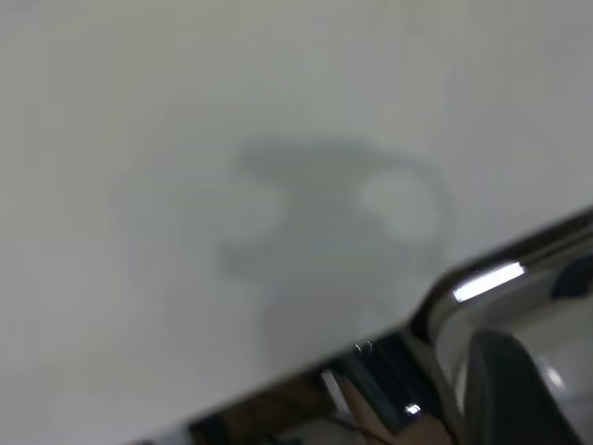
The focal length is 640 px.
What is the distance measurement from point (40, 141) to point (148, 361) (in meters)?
0.190

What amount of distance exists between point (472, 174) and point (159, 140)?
0.239 meters

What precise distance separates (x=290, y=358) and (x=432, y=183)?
17.6cm

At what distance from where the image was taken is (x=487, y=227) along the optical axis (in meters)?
0.484

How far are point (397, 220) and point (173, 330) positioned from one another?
0.195 meters

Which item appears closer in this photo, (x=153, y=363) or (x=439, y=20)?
(x=439, y=20)

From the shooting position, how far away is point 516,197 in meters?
0.481

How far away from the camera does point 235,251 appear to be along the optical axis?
0.500 meters

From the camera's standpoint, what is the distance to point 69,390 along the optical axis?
1.710 ft

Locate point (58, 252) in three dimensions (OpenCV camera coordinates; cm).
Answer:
(-18.5, 2.3, 51.0)

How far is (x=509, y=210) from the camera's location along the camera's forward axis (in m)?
0.482

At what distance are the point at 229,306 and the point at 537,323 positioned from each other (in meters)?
0.233

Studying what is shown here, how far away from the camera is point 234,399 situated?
515mm

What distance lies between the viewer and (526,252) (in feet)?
1.590

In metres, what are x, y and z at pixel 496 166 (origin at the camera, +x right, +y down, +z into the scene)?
(0.150, -0.042, 0.480)

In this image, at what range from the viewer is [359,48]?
1.570ft

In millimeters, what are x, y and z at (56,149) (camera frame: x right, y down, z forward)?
(-183, -56, 502)

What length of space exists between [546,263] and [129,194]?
323 millimetres

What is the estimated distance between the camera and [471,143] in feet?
1.572
